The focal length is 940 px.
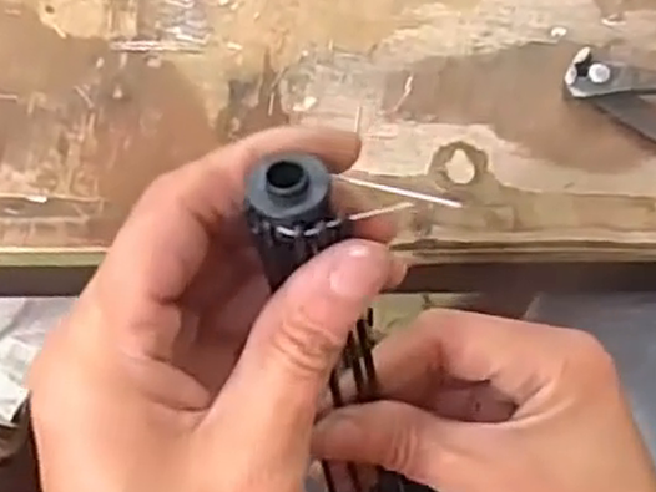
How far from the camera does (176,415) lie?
8.45 inches

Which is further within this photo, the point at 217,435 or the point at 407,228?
the point at 407,228

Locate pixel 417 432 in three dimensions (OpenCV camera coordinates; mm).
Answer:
(27, 55, 276)

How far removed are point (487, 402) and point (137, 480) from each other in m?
0.14

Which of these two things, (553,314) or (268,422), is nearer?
(268,422)

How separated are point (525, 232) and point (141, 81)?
19.9 cm

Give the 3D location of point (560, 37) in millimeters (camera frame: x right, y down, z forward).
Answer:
(115, -104, 457)

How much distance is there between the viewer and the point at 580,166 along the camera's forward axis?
42.9 cm

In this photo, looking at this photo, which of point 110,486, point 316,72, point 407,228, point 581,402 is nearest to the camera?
point 110,486

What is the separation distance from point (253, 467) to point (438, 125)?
0.875 ft

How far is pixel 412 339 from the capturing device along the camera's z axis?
281 millimetres

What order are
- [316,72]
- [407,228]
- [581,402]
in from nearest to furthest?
[581,402] → [407,228] → [316,72]

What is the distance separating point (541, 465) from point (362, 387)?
0.06 meters

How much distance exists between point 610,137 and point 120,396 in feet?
0.97

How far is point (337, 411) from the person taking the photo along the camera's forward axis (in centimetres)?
27.4

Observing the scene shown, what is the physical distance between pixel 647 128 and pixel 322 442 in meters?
0.24

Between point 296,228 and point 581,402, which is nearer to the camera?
point 296,228

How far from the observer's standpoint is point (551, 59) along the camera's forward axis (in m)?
0.45

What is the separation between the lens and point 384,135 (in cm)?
44.6

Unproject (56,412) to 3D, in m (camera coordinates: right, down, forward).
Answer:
(-0.058, 0.036, 0.211)

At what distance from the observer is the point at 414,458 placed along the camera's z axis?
10.82 inches

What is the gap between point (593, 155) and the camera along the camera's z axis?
0.43 m

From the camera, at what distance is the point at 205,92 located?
46.3cm
